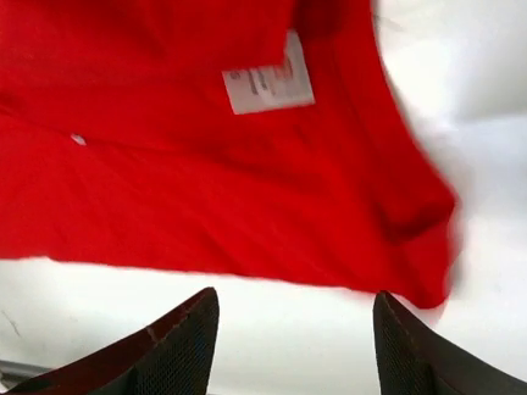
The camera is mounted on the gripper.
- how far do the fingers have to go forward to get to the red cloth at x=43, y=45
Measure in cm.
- 7.9 centimetres
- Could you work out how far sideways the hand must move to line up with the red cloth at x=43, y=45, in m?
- left 0.091 metres
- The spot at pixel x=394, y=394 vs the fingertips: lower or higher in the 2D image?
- lower
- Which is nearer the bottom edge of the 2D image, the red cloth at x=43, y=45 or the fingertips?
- the fingertips
